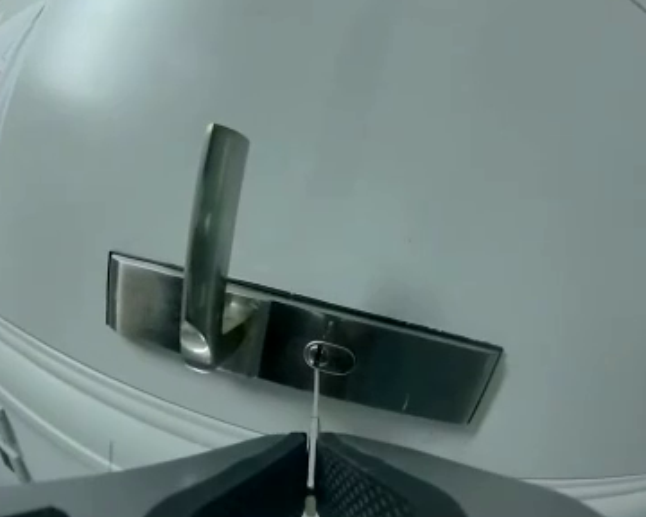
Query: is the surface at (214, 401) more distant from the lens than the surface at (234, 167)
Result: yes
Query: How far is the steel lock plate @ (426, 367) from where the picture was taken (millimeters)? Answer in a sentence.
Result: Relative to the camera, the steel lock plate @ (426, 367) sits at a depth of 175 mm.
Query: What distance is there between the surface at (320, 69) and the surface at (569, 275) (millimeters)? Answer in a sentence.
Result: The distance of the surface at (320, 69) from the surface at (569, 275) is about 241 mm.
